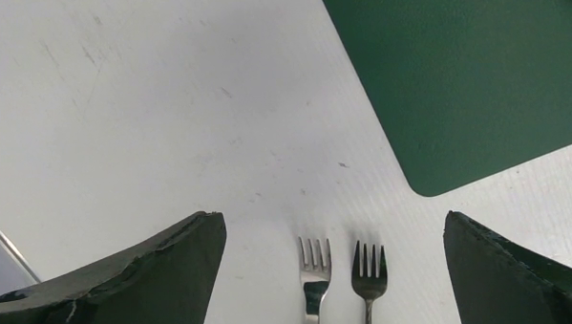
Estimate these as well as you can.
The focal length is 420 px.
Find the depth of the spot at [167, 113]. Approx. 11.8 inches.
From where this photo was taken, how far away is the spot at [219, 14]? Approx. 10.4 inches.
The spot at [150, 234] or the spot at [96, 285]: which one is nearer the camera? The spot at [96, 285].
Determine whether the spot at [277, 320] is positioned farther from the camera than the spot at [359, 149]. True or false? True.
